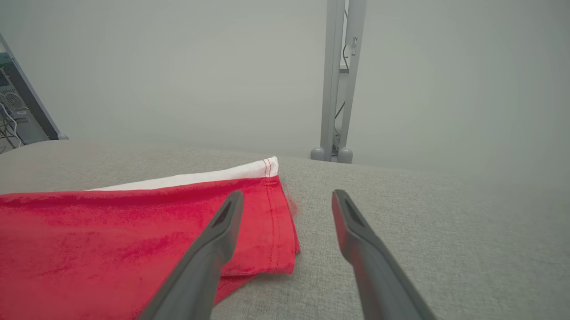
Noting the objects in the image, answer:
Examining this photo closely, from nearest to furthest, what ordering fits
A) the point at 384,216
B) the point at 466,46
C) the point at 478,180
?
the point at 384,216
the point at 478,180
the point at 466,46

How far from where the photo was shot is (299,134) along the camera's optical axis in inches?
24.19

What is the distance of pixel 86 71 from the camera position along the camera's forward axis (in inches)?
25.01

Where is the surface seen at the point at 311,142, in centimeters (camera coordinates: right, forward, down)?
(7.5, 62.1, -10.2)

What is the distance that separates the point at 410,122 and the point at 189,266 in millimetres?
596

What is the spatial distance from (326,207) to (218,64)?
19.35 inches

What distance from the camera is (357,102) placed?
53.7 cm

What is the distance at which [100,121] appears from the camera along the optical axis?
2.417 ft

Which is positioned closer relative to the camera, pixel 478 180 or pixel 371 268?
pixel 371 268

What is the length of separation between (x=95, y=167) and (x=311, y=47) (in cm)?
47.1

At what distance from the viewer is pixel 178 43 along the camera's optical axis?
539 millimetres

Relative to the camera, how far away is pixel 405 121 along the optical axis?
0.532m

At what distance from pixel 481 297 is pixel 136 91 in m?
0.833

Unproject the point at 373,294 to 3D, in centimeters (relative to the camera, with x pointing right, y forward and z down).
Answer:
(2.6, 6.2, 3.3)

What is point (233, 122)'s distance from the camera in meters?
0.634

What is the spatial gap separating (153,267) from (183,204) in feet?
0.252

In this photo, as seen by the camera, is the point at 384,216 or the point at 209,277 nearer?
the point at 209,277

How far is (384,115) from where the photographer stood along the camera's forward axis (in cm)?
53.9

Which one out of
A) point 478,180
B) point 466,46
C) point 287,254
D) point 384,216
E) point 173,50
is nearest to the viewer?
point 287,254

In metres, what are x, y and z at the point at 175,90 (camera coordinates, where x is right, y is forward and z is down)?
(-0.305, 0.613, -0.248)

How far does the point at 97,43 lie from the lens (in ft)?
1.897

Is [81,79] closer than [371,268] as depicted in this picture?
No

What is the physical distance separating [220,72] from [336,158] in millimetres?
387
